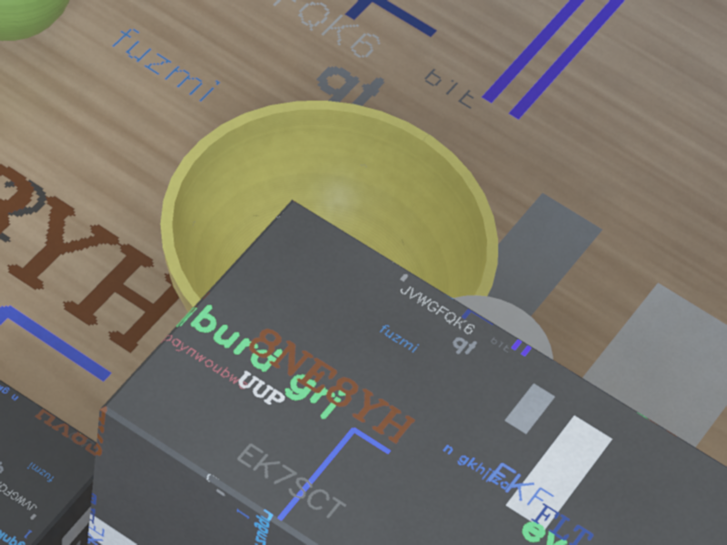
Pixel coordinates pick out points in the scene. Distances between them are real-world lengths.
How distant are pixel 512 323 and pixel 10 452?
144mm

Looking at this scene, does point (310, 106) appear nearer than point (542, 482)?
No

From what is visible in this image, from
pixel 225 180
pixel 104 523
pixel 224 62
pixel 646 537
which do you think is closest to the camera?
pixel 646 537

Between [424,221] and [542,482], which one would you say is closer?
[542,482]

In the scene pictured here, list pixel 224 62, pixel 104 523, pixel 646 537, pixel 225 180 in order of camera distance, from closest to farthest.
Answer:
pixel 646 537, pixel 104 523, pixel 225 180, pixel 224 62

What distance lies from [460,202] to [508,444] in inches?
9.86

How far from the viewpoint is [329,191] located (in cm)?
72.0

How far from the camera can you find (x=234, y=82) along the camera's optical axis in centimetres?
75.3

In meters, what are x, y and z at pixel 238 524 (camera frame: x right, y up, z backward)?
(-0.022, -0.044, -0.450)

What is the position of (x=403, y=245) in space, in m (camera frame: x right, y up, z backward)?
(0.011, 0.007, -0.716)

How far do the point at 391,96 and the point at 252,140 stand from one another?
66 mm

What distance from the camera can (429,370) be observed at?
1.522ft

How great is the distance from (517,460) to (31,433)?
204 mm

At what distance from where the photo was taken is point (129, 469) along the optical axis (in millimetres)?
459

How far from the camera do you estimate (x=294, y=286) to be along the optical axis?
0.471 metres

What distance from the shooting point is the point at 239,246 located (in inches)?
27.99

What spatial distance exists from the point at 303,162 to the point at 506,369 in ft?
0.846

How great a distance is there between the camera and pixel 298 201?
28.31 inches

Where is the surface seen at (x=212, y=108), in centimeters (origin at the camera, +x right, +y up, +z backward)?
(-4.4, 4.7, -74.6)

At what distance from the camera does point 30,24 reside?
732 millimetres

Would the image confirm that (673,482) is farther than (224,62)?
No

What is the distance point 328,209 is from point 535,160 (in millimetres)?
68

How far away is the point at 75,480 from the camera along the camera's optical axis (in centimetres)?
62.2
